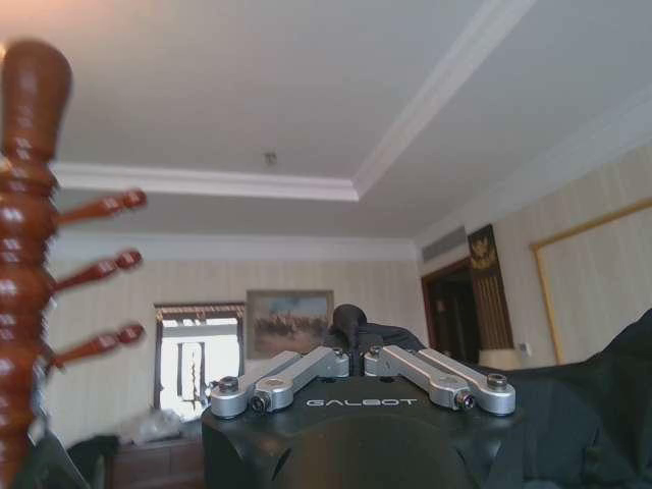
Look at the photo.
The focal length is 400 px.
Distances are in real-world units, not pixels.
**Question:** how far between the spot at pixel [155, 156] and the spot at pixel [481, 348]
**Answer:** 9 ft.

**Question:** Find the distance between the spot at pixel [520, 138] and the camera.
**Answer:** 8 ft.

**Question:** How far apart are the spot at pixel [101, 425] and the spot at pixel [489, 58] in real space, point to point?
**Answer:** 12 ft.

